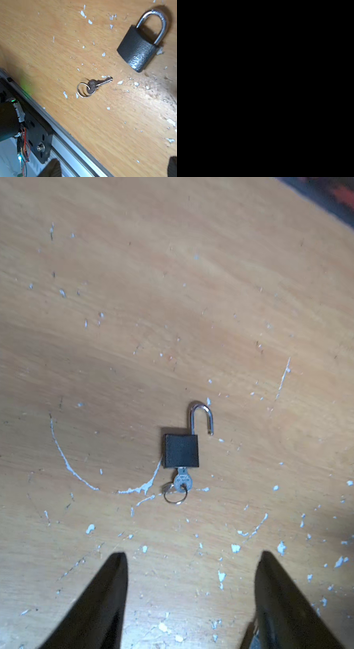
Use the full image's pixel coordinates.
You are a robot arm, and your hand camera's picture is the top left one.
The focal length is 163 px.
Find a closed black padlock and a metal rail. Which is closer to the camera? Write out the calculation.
Closed black padlock: pixel (140, 49), depth ≈ 14.6 cm
Metal rail: pixel (76, 156), depth ≈ 24.0 cm
Depths: 14.6 < 24.0
Closer to the camera: closed black padlock
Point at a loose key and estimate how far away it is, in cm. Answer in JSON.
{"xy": [94, 83], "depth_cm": 19.8}
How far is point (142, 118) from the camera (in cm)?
16.8
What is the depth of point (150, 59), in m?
0.150
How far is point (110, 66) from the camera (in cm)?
18.3
